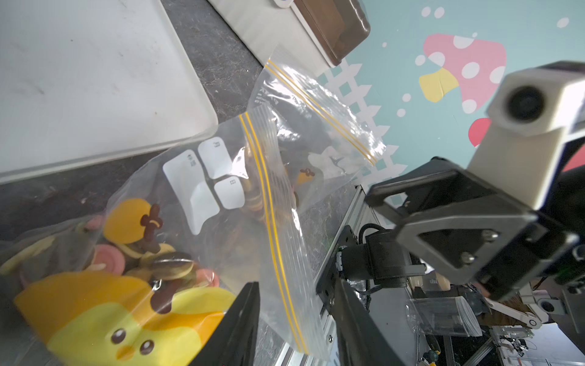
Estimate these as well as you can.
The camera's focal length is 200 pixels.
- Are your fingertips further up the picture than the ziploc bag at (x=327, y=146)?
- No.
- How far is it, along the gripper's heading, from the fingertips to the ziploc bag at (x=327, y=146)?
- 189 millimetres along the approach axis.
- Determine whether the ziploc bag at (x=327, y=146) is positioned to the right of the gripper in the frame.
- Yes.
